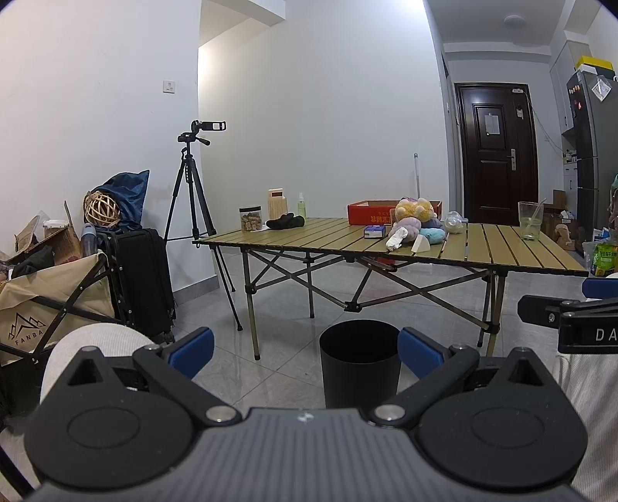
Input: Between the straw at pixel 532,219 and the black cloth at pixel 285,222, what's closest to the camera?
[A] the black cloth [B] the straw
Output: B
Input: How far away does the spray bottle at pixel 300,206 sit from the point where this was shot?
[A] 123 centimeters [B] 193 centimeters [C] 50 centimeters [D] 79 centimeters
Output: A
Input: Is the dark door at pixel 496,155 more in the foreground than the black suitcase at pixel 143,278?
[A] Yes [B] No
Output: B
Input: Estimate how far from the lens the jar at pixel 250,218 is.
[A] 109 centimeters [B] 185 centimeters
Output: A
